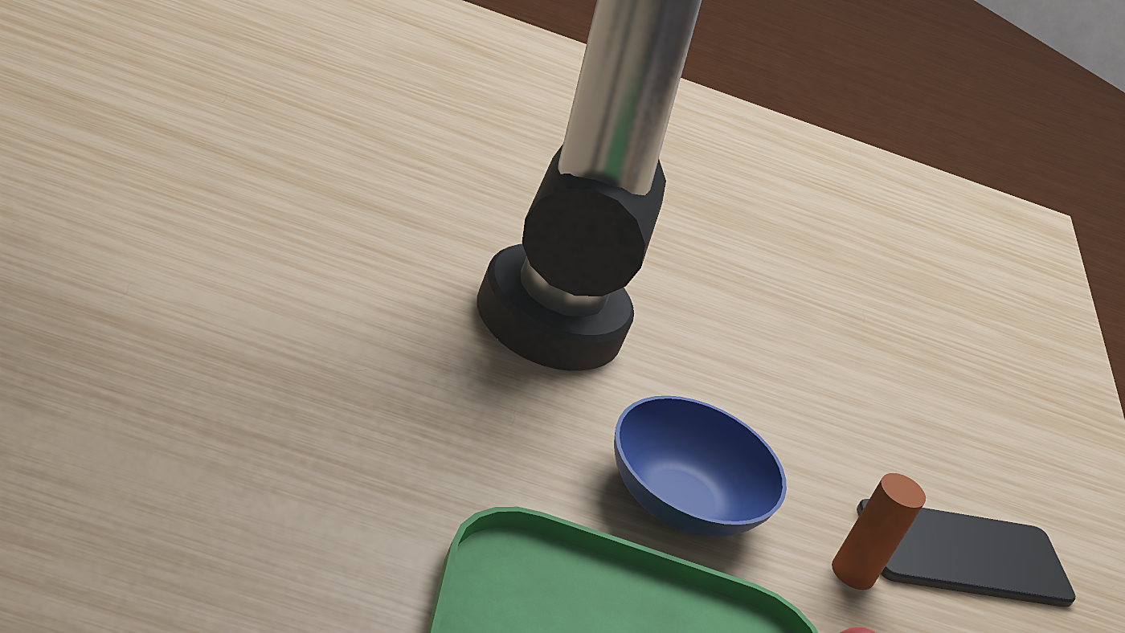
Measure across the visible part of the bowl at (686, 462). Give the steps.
Actual size ≈ 12.3 cm
Edges: (617, 423), (773, 512)
Apparent size = √((773 - 617)² + (512 - 423)²) = 180 px
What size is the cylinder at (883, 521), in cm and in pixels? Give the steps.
Actual size ≈ 8.7 cm
Edges: (847, 584), (910, 478)
Apparent size = √((910 - 847)² + (584 - 478)²) = 123 px
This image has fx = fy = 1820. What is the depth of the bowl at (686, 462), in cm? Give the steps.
Distance from the camera = focal length · actual size / apparent size = 1820 · 12.3 / 180 = 124.4 cm
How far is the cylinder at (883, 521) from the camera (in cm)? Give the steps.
Distance from the camera = focal length · actual size / apparent size = 1820 · 8.7 / 123 = 128.7 cm
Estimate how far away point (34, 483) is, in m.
1.07
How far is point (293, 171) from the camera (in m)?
1.42
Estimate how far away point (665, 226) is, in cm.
154.0
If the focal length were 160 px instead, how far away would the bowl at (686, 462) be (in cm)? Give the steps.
Distance from the camera = focal length · actual size / apparent size = 160 · 12.3 / 180 = 10.9 cm
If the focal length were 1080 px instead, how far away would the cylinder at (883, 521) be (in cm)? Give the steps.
Distance from the camera = focal length · actual size / apparent size = 1080 · 8.7 / 123 = 76.4 cm
